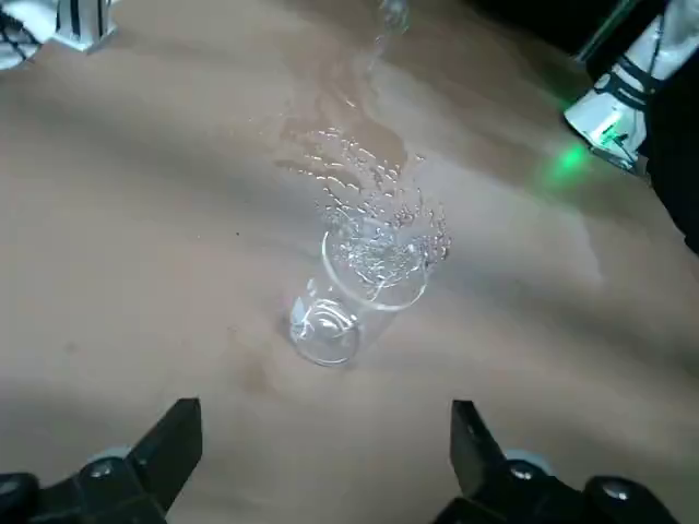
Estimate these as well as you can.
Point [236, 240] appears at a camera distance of 45.4 centimetres.
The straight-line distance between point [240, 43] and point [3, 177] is 44.2 centimetres.
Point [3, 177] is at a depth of 39.1 centimetres.
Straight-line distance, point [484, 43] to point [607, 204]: 63.7 centimetres.
